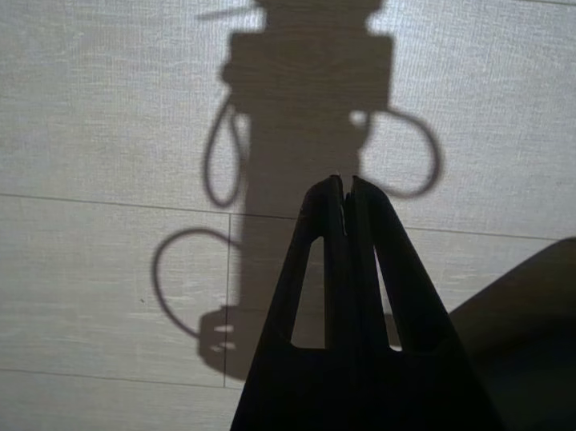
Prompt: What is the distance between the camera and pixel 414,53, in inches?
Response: 16in.

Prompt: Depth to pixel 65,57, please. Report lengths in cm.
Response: 42cm.

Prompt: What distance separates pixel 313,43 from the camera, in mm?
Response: 409mm.

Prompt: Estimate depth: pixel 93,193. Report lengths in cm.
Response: 46cm.

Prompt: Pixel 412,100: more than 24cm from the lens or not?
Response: Yes.

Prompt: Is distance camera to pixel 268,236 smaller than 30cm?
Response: No.

